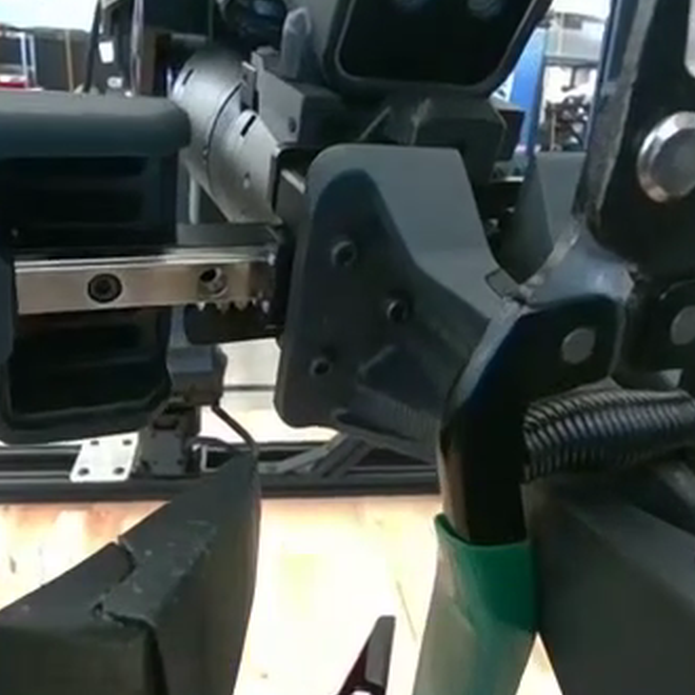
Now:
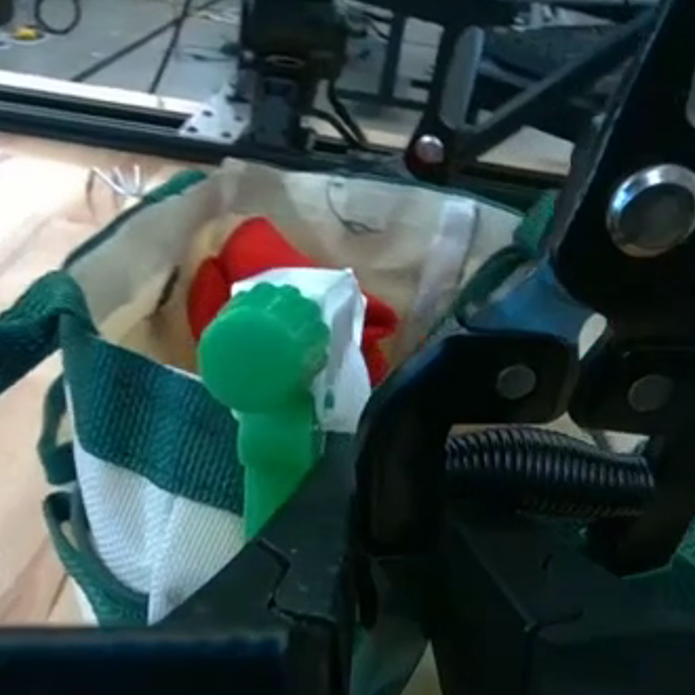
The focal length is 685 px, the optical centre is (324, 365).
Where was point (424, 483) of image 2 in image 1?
on the gripper
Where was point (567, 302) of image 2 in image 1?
moved
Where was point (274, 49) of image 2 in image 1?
[159, 395]
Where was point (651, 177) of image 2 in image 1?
moved
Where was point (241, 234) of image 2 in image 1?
out of view
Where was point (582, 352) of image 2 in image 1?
moved
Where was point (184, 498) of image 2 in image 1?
out of view
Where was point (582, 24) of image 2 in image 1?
hidden
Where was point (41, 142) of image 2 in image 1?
out of view
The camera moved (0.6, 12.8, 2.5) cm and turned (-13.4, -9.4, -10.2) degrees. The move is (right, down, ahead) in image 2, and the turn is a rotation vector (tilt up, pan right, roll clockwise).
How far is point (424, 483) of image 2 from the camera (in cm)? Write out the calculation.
In image 1: it moves with the camera, so can't triangulate
Depth ≈ 9.1 cm
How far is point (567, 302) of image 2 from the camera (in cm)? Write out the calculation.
In image 1: it moved, so can't triangulate
Depth ≈ 8.7 cm
